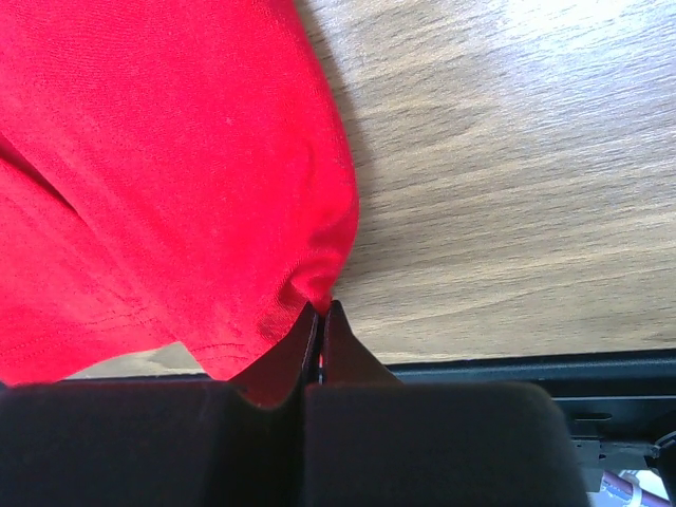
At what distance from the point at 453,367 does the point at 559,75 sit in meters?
0.130

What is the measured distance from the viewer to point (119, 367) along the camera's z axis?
0.802 ft

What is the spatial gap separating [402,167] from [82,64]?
0.097 meters

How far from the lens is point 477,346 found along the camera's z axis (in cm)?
17.7

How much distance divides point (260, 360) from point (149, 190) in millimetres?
83

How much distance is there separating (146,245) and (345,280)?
78mm

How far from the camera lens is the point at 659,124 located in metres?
0.105

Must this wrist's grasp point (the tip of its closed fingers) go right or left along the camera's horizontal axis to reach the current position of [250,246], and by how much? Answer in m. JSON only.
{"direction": "left", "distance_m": 0.027}

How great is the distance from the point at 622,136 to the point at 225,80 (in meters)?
0.108

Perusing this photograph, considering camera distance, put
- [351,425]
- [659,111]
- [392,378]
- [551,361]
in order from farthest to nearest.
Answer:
[551,361] > [659,111] > [392,378] > [351,425]

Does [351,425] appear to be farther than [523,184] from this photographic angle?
No

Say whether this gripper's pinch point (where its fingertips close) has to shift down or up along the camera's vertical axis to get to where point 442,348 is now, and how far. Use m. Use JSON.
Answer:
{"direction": "down", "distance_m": 0.021}

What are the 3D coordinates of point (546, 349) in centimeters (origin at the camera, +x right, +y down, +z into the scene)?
(8.5, 3.9, 17.0)

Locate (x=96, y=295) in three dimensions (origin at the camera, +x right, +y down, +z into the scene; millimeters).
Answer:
(-109, 18, 184)

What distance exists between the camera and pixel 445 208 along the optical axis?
0.133 metres

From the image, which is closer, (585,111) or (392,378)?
(392,378)

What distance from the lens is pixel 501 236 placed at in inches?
5.37

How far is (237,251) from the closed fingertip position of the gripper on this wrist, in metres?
0.039

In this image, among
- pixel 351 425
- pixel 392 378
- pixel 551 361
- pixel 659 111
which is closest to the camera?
pixel 351 425

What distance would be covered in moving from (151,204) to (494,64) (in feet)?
0.389

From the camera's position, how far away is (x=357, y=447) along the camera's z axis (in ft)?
0.101

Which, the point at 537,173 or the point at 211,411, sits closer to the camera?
the point at 211,411

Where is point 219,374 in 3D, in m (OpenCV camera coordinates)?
(-0.059, 0.057, 0.200)

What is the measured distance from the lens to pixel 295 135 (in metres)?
0.119

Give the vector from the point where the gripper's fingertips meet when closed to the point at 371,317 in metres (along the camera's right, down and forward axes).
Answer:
(0.019, 0.006, 0.026)

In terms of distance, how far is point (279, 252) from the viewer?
0.147m

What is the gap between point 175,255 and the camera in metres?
0.160
